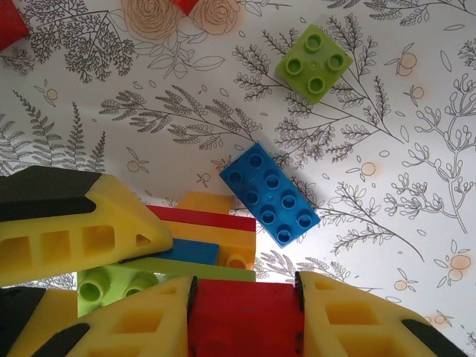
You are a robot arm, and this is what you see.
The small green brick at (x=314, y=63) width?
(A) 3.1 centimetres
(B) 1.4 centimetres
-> A
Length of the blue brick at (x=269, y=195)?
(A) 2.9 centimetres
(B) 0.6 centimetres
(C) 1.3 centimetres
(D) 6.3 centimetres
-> D
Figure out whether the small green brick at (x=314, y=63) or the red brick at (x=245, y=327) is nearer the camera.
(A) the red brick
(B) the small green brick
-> A
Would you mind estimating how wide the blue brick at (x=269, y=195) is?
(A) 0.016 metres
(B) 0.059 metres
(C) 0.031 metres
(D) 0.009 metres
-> C
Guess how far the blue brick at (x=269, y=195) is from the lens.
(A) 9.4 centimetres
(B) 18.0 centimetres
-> B
